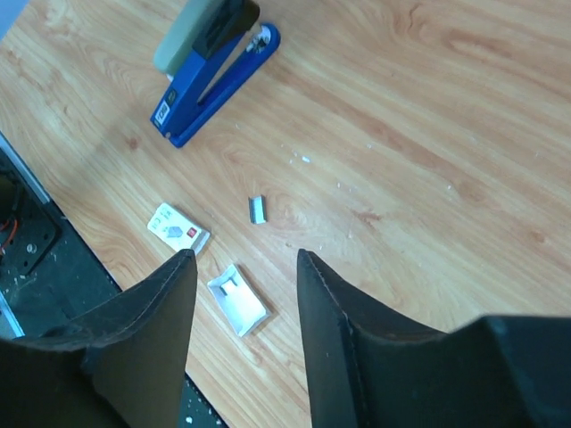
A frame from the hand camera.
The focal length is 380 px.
### farther from camera: the point at (467, 264) or the point at (369, 319)?
A) the point at (369, 319)
B) the point at (467, 264)
B)

### What is the Euclidean distance between the point at (257, 297) and the point at (293, 341)?
A) 1.5cm
B) 2.2cm
C) 3.1cm
D) 4.5cm
D)

### Is the point at (220, 373) set back farther from the camera than the point at (508, 258)?
A) No
B) Yes
B)

### From where this photo was taken, how far away is the point at (293, 341)?
A) 49.1cm
B) 30.9cm
B)

